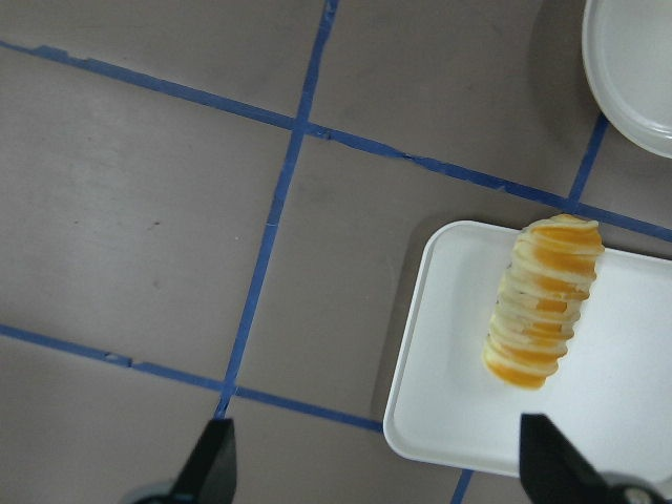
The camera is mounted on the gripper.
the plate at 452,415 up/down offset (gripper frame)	4.9 in down
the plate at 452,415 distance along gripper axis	10.9 in
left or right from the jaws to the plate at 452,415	Right
